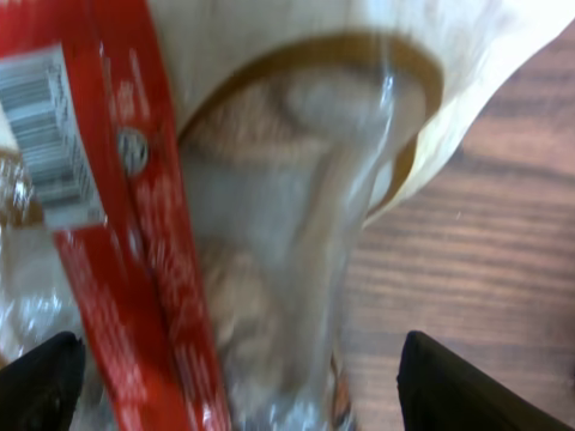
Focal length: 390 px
(1) How far should the end effector advance along its axis to be level with the red stick pack in millimeters?
Solution: 7 millimeters
(2) how do i move the hand so it points straight at the red stick pack, left/right and up/down
[A] 29 millimeters to the left / 68 millimeters up [B] 29 millimeters to the right / 68 millimeters up [C] 29 millimeters to the left / 68 millimeters down [D] 29 millimeters to the right / 68 millimeters down
Solution: A
